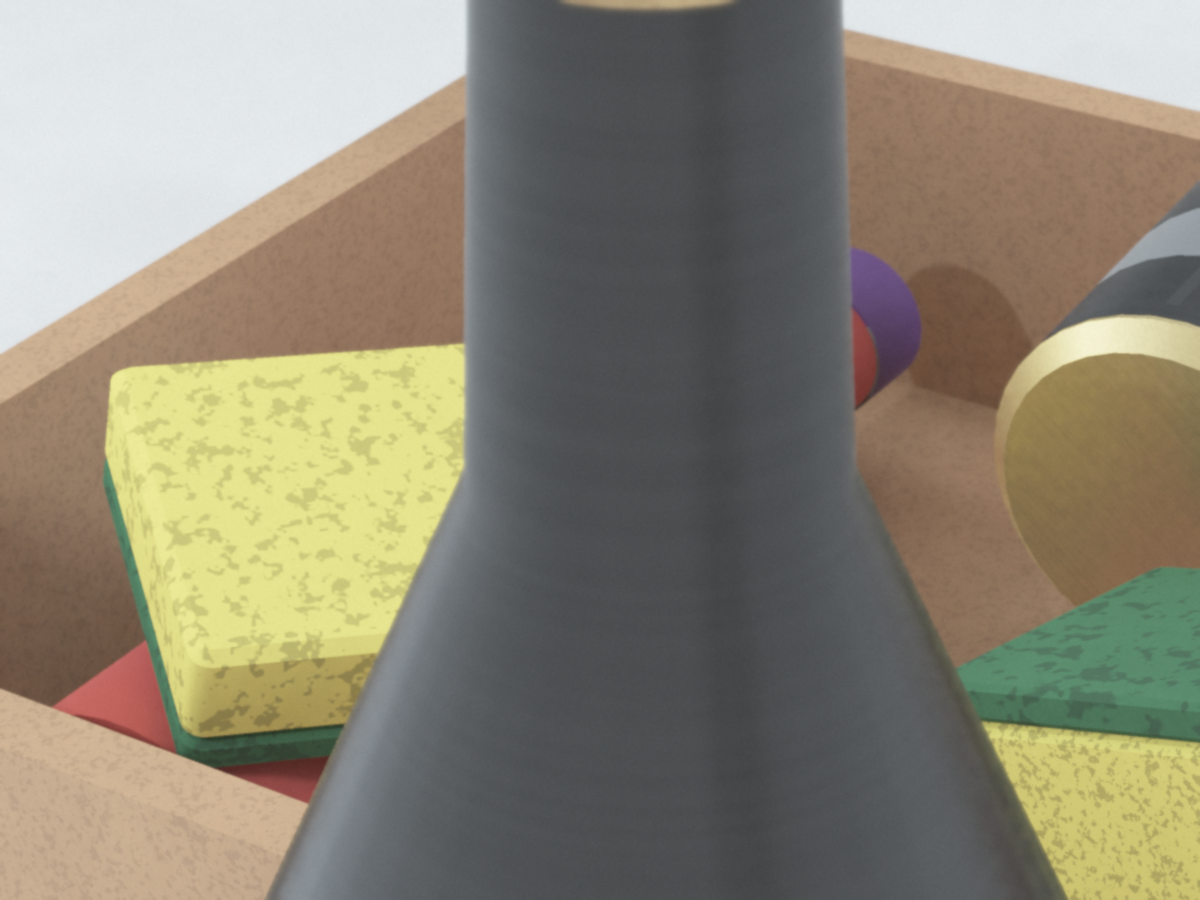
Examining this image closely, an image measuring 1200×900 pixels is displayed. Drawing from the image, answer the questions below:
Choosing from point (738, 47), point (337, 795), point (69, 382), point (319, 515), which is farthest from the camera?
point (69, 382)

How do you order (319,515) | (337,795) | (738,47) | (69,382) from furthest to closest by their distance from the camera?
(69,382), (319,515), (337,795), (738,47)

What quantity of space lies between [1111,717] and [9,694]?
167mm

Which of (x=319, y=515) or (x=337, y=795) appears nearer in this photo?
(x=337, y=795)

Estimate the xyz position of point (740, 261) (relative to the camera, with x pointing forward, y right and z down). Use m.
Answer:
(0.290, 0.011, -0.014)

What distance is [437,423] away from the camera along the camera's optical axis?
2.058 feet

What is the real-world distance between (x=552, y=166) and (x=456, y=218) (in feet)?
1.611

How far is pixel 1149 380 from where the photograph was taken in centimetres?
60.0

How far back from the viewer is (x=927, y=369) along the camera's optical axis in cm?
81.6

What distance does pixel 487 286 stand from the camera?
29.7 centimetres

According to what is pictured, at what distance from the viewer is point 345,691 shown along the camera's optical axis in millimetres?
592

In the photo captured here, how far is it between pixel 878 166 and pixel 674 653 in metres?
0.508

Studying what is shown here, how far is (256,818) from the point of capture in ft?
1.827

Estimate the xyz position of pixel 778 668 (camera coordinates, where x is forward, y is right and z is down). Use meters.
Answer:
(0.303, 0.014, 0.017)

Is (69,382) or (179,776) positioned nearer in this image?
(179,776)

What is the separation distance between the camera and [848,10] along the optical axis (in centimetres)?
100.7

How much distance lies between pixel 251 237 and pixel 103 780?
181mm

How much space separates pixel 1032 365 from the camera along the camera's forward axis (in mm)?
615

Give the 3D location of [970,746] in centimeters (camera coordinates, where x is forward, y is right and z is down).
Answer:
(32.1, 3.1, 2.5)

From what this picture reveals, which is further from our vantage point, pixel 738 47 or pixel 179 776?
pixel 179 776

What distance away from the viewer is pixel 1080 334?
1.992ft

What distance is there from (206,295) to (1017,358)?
0.183 metres

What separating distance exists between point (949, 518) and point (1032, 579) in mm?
28
